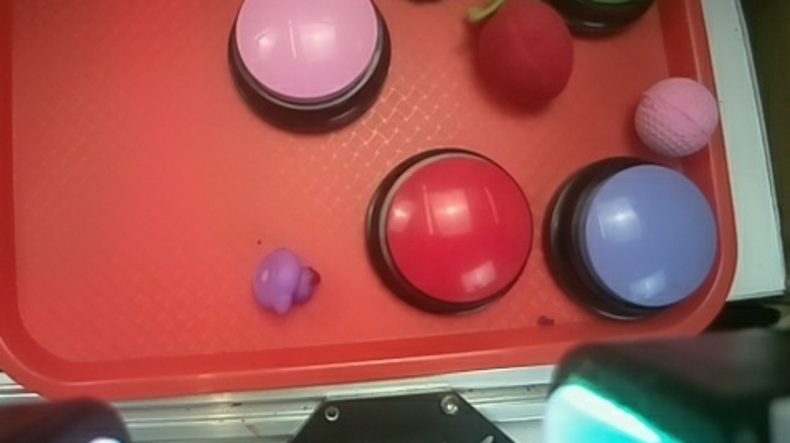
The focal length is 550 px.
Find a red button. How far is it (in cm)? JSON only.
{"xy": [452, 230], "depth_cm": 26.4}
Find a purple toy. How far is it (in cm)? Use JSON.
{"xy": [281, 280], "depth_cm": 26.7}
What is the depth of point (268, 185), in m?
0.294
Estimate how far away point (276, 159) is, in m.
0.295
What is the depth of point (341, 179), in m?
0.295
